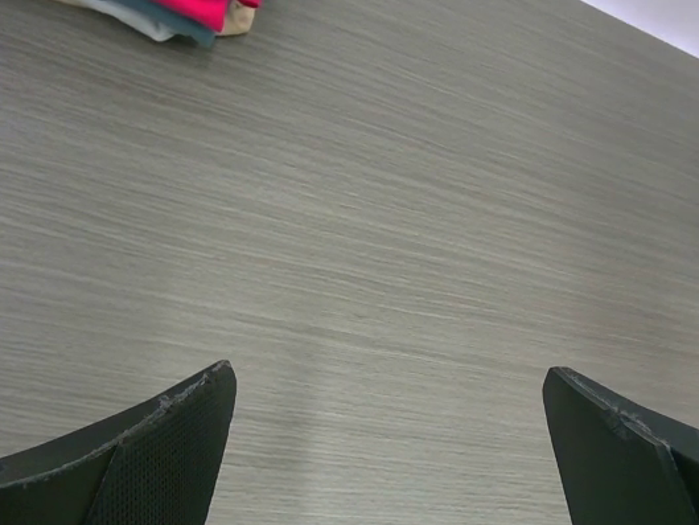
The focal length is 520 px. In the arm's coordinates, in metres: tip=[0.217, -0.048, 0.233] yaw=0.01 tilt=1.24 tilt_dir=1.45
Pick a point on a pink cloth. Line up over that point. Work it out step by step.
Pink cloth: at (202, 12)
Going straight down, the gripper lands at: (278, 444)
Error right in the image ≈ -0.080 m
Error up in the image ≈ 0.268 m
Image right, in the arm's axes = (cos(yaw), sin(yaw)) = (cos(0.01), sin(0.01)) = (1.000, 0.010)
Image up, in the arm's axes = (-sin(yaw), cos(yaw)) = (-0.010, 1.000)
Move = error right * image right + error up * image up = -0.080 * (1.000, 0.010) + 0.268 * (-0.010, 1.000) = (-0.083, 0.267) m
New position = tip + move = (0.217, -0.048) + (-0.083, 0.267) = (0.134, 0.219) m
Length of the move = sqrt((-0.083)^2 + 0.267^2) = 0.280 m
Already lined up (within 0.02 m)? 0.280 >= 0.02, so no
